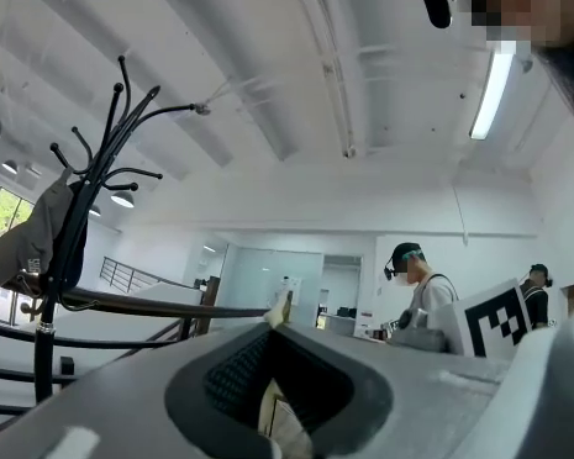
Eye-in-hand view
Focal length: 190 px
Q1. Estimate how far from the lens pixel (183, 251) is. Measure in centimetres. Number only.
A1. 350.4

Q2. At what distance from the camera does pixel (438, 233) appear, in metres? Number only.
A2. 2.019

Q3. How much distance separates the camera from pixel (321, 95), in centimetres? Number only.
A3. 208.3

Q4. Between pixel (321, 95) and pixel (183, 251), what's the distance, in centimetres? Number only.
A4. 367.7

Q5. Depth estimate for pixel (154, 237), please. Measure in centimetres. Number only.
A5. 397.7

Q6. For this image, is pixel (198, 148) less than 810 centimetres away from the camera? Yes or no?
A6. Yes

